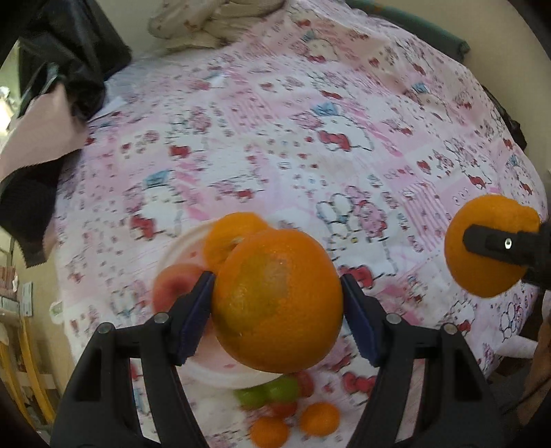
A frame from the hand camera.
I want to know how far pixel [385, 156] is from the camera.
303 mm
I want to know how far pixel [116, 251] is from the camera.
253 mm
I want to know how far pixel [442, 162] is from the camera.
295 mm
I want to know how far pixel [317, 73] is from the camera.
428 mm
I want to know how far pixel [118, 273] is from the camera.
239 mm
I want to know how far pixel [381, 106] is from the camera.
369 mm
